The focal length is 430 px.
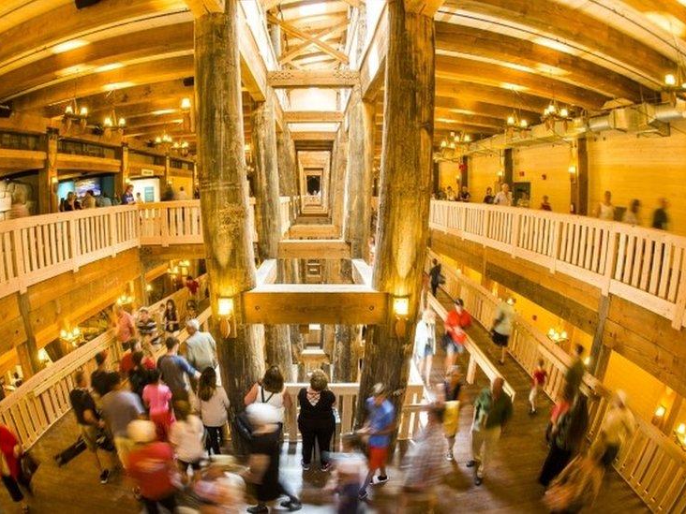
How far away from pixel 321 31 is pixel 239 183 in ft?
39.6

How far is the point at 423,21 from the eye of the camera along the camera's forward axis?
5535 millimetres

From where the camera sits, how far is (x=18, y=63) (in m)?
8.48

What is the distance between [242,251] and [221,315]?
0.90 metres

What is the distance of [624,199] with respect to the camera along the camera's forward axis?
12406 mm

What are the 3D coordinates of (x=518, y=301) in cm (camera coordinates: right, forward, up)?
(678, 1759, -175)

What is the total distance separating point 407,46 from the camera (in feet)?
18.1

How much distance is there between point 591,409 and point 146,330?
331 inches

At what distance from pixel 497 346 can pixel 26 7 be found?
36.4ft

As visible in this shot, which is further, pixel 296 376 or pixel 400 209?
pixel 296 376

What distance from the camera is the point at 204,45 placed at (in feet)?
17.9

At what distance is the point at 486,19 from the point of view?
8.22 metres

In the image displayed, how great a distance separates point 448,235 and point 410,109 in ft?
34.4

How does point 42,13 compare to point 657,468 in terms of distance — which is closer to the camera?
point 657,468

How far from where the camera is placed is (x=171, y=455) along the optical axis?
156 inches

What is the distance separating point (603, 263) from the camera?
25.3ft

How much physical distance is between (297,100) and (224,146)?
14.0 m

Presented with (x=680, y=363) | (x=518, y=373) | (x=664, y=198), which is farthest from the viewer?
(x=664, y=198)

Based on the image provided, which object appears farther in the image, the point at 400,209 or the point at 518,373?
the point at 518,373

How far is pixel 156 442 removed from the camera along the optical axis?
3.91 metres

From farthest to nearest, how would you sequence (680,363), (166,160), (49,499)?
(166,160) → (680,363) → (49,499)

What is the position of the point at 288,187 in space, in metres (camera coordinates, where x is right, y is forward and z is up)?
(-1.90, 14.63, 2.36)

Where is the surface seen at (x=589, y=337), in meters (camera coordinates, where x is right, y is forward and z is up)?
(7.41, 13.85, -2.44)
